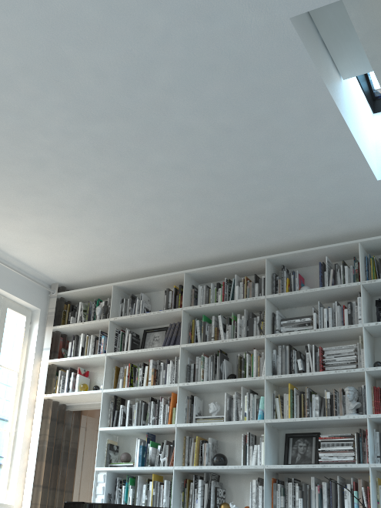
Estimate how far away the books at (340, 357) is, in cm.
568.2
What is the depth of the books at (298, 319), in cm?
601.4
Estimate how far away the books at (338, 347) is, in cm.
571.6
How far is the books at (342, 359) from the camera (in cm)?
567.8
